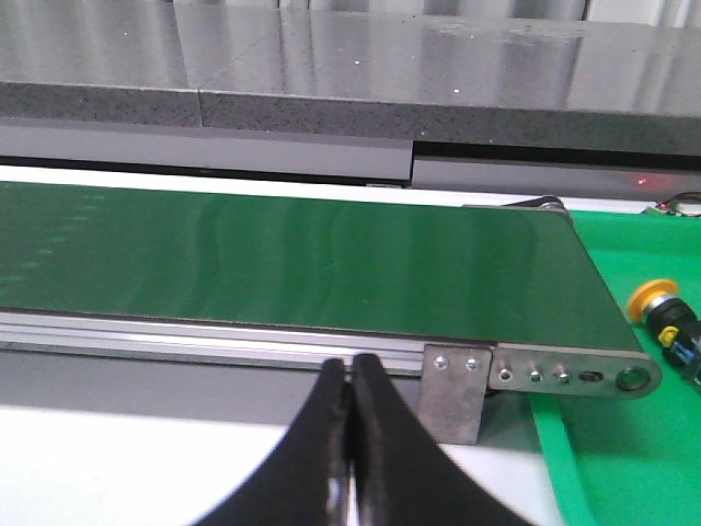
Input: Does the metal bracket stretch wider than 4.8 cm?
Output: No
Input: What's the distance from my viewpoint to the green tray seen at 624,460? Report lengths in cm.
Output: About 28.9 cm
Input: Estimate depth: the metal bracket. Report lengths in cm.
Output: About 27.4 cm
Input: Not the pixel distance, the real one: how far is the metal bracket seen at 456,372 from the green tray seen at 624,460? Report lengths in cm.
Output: About 10.6 cm
